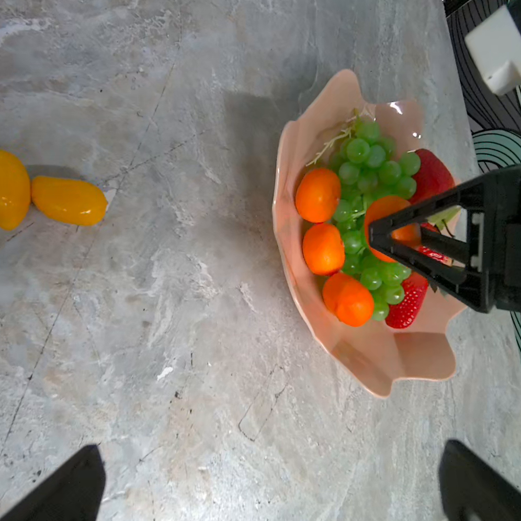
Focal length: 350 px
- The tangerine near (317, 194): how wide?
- 3.5 cm
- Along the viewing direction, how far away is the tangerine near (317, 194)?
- 27.7 cm
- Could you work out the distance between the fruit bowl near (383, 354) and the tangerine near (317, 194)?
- 13.4 cm
